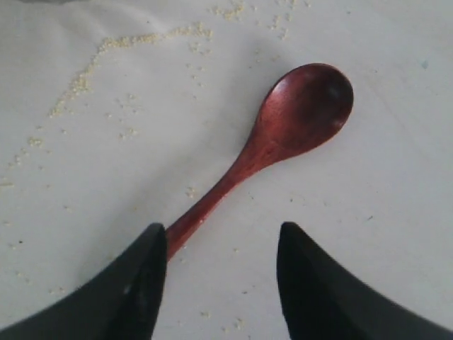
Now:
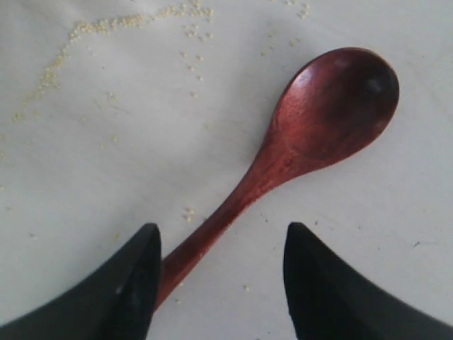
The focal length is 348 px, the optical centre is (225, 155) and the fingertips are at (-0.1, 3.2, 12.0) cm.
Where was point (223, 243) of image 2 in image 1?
[218, 214]
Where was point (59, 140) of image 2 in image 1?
[88, 131]
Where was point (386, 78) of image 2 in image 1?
[343, 88]
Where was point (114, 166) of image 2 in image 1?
[132, 153]
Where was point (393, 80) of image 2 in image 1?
[349, 89]
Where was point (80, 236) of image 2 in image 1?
[104, 208]
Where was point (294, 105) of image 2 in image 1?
[274, 107]
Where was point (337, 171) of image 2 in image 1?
[307, 158]
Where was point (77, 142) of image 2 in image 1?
[103, 133]
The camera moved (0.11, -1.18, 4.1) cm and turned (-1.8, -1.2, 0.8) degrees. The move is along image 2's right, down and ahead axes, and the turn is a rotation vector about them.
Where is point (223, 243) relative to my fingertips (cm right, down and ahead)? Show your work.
Same point in image 1: (218, 214)
Lens distortion: small
Without the rotation = (218, 214) rotated by (1.8, 1.2, -0.8) degrees = (226, 203)
Disparity in y = 203 - 243 = -40 px
Pixels from centre = 203 - 155 = 48 px
Depth = (focal length × move down - pixels from centre × move ahead) / disparity = (348 × (-1.18) - 48 × 4.1) / (-40) = (-410.64 - 196.8) / (-40) = -607.44 / (-40) = 15.2 cm
Right of the camera = (x - centre x) × depth / focal length = (223 - 225) × 15.2 / 348 = -0.1 cm
Down from the camera = (y - centre y) × depth / focal length = (243 - 155) × 15.2 / 348 = 3.8 cm
From the fingertips = (right, down, depth) - fingertips = (-0.1, 3.8, 15.2) - (-0.1, 3.2, 12.0) = (0.0, 0.6, 3.2) cm
Would closing now pinch that exact spot? no
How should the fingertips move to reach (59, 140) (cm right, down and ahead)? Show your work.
Same point in image 1: (88, 131)
Lens distortion: small
Without the rotation = (88, 131) rotated by (1.8, 1.2, -0.8) degrees = (96, 122)
Disparity in x = 96 - 59 = 37 px
Pixels from centre = 96 - 225 = -129 px
Depth = (focal length × move right - pixels from centre × move ahead) / disparity = (348 × 0.11 - (-129) × 4.1) / 37 = (38.28 - (-528.9)) / 37 = 567.18 / 37 = 15.3 cm
Right of the camera = (x - centre x) × depth / focal length = (59 - 225) × 15.3 / 348 = -7.3 cm
Down from the camera = (y - centre y) × depth / focal length = (140 - 155) × 15.3 / 348 = -0.7 cm
From the fingertips = (right, down, depth) - fingertips = (-7.3, -0.7, 15.3) - (-0.1, 3.2, 12.0) = (-7.2, -3.9, 3.3) cm
Would closing now pinch that exact spot? no
